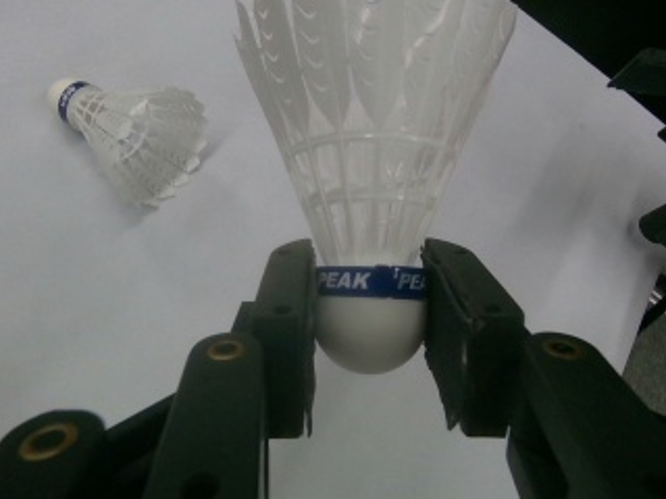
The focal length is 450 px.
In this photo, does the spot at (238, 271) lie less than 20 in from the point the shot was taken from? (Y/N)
Y.
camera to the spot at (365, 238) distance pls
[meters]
Roughly 0.080 m.
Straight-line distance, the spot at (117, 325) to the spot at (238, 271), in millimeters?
Roughly 66 mm.
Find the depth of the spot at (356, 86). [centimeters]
Roughly 7.3 cm.
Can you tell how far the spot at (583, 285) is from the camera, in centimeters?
Roughly 31.9 cm.
